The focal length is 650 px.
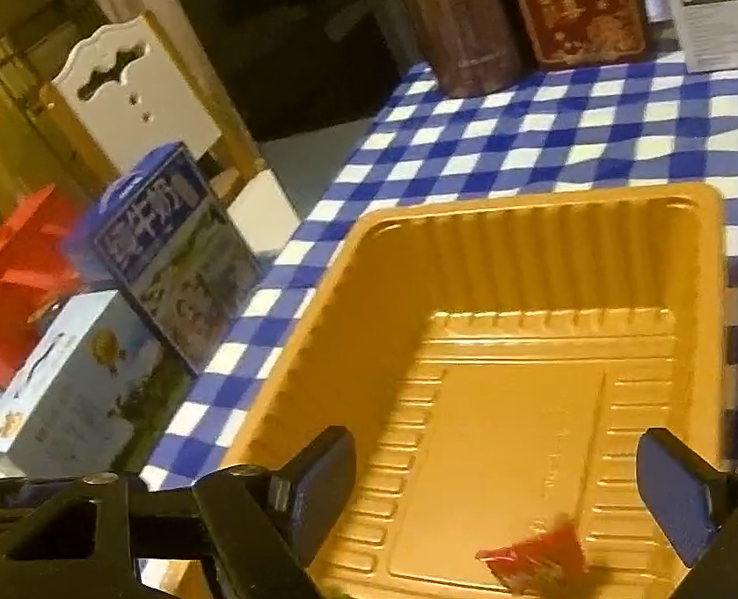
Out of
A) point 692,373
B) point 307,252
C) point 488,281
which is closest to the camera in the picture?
point 692,373

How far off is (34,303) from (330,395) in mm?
917

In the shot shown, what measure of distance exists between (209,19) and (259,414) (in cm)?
79.8

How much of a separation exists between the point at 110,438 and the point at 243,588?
0.834 metres

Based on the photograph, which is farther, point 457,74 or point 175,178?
point 175,178

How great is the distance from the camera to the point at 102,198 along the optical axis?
908 millimetres

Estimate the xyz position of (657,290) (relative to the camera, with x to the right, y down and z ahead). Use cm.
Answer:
(15.7, -0.4, 33.5)

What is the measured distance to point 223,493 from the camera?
0.307 feet

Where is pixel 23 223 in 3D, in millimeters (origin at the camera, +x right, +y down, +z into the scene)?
(-645, -131, 1090)

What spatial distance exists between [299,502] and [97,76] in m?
1.439

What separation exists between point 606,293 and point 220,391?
10.51 inches

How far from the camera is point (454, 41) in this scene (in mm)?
604

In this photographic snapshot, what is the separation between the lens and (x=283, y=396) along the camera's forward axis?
1.061 ft

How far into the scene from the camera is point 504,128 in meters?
0.557

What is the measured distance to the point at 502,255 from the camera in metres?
0.373

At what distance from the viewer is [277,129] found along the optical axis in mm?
1035

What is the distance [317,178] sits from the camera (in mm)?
1069

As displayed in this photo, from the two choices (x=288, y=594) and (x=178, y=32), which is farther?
(x=178, y=32)

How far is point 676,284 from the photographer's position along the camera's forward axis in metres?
0.321

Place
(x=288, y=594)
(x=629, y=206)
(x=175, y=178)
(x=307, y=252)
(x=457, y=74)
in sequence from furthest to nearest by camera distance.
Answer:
1. (x=175, y=178)
2. (x=457, y=74)
3. (x=307, y=252)
4. (x=629, y=206)
5. (x=288, y=594)

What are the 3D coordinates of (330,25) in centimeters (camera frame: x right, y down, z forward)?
(-6.4, -37.4, 85.6)

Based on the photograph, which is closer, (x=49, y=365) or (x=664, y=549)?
(x=664, y=549)

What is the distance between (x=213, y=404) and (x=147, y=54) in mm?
1228
